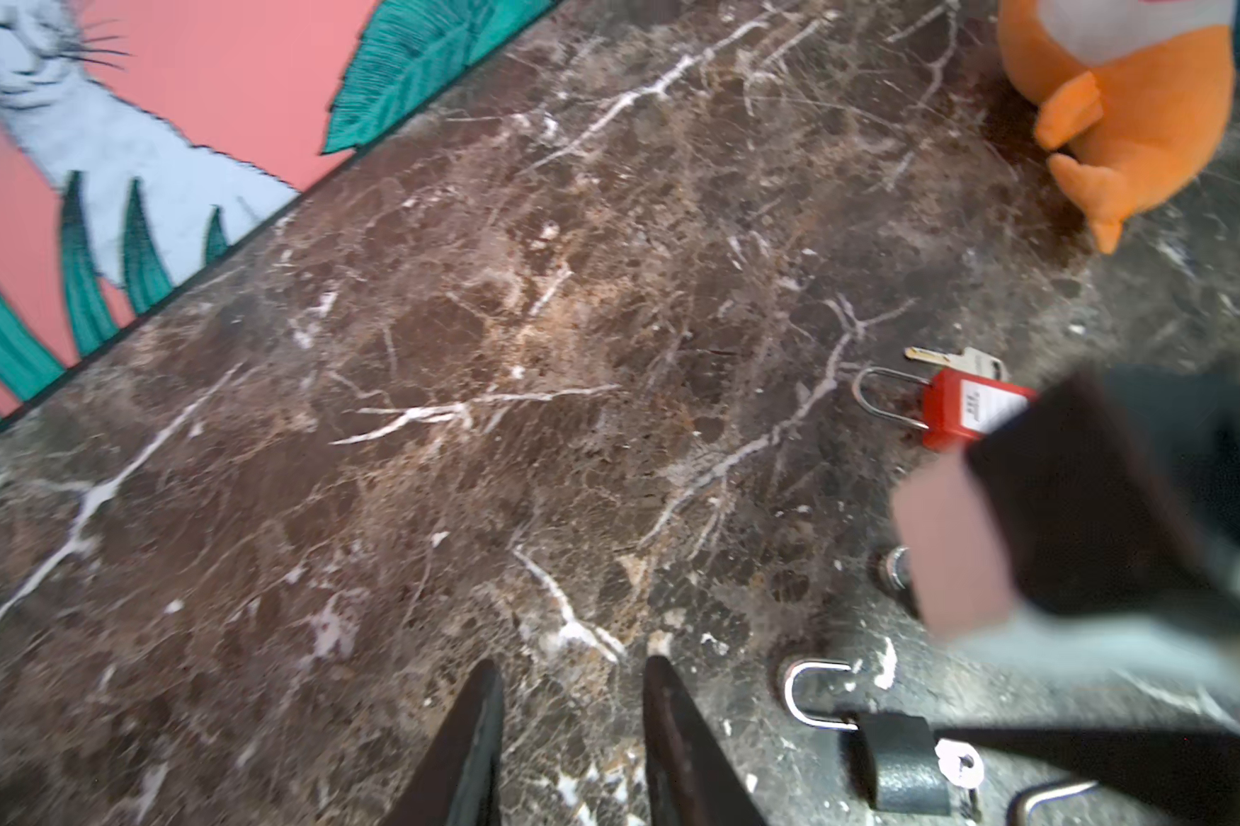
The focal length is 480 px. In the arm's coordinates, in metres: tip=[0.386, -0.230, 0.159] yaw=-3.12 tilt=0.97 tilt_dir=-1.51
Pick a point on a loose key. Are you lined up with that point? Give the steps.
Loose key: at (955, 358)
Where the gripper would land if lowered vertically: (583, 688)
Error right in the image ≈ 0.223 m
Error up in the image ≈ 0.156 m
Image right, in the arm's axes = (cos(yaw), sin(yaw)) = (cos(-3.12), sin(-3.12)) = (-1.000, -0.022)
Image up, in the arm's axes = (-sin(yaw), cos(yaw)) = (0.022, -1.000)
Move = error right × image right + error up × image up = 0.223 × (-1.000, -0.022) + 0.156 × (0.022, -1.000) = (-0.220, -0.161) m
New position = tip + move = (0.386, -0.230) + (-0.220, -0.161) = (0.166, -0.391) m
Distance to move = √((-0.220)² + (-0.161)²) = 0.273 m
Lined up (within 0.02 m)? 0.273 ≥ 0.02, so no
